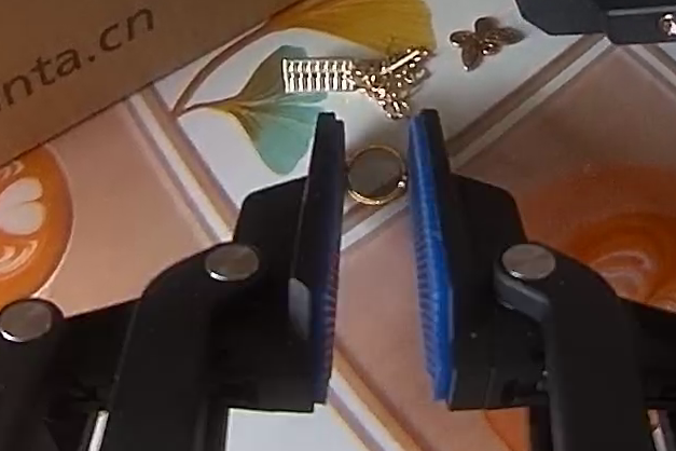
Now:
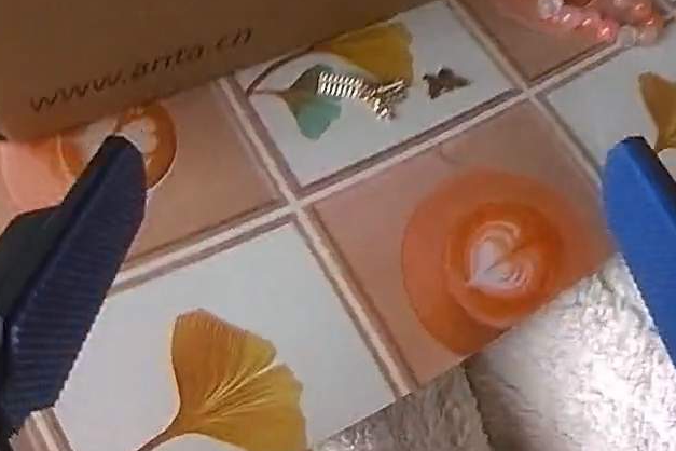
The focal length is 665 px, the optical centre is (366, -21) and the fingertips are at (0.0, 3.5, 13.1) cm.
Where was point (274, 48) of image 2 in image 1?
[203, 34]
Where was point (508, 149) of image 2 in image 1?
[604, 128]
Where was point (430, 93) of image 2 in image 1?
[466, 61]
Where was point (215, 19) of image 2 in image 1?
[83, 1]
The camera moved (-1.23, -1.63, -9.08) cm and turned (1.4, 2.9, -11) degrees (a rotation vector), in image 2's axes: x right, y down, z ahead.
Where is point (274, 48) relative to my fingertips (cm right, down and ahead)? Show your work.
In image 1: (203, 34)
Lens distortion: small
With the camera's turn undone = (203, 34) rotated by (-1.4, -2.9, 11) degrees = (157, 15)
Shift in x = 157 - 274 = -117 px
Pixels from centre = 157 - 366 = -209 px
Depth = (focal length * move right - pixels from centre * move ahead) / shift = (665 * (-1.23) - (-209) * (-9.08)) / (-117) = (-817.95 - 1897.72) / (-117) = -2715.67 / (-117) = 23.2 cm
Right of the camera = (x - centre x) * depth / focal length = (274 - 366) * 23.2 / 665 = -3.2 cm
Down from the camera = (y - centre y) * depth / focal length = (48 - (-21)) * 23.2 / 665 = 2.4 cm
From the fingertips = (right, down, depth) - fingertips = (-3.2, 2.4, 23.2) - (0.0, 3.5, 13.1) = (-3.2, -1.1, 10.1) cm
Would the fingertips close on that exact spot? no
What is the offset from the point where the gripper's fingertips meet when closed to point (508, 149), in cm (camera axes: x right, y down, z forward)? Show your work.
In image 1: (604, 128)
Lens distortion: large, but it mostly cancels out here
With the camera's turn undone = (604, 128) rotated by (-1.4, -2.9, 11) degrees = (534, 182)
Shift in y = 182 - 149 = 33 px
Pixels from centre = 182 - (-21) = 203 px
Depth = (focal length * move down - pixels from centre * move ahead) / shift = (665 * (-1.63) - 203 * (-9.08)) / 33 = (-1083.95 - (-1843.24)) / 33 = 759.29 / 33 = 23.0 cm
Right of the camera: about 5.1 cm
Down from the camera: about 6.1 cm
From the fingertips = (right, down, depth) - fingertips = (5.1, 6.1, 23.0) - (0.0, 3.5, 13.1) = (5.1, 2.6, 9.9) cm
Would the fingertips close on that exact spot? no
